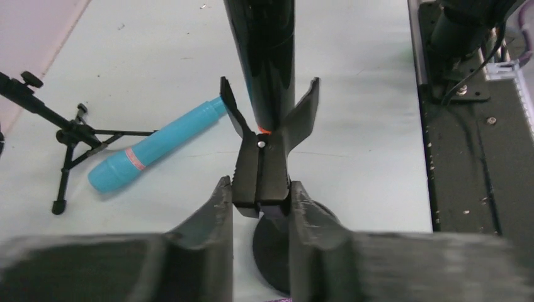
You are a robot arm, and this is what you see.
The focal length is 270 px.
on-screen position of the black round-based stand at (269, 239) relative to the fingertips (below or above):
Below.
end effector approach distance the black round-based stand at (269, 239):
4.6cm.
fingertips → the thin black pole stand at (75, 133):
36.2cm.
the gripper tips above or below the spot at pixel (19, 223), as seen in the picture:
Above.
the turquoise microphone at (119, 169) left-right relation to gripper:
Left.
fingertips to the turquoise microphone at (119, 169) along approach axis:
14.1cm.
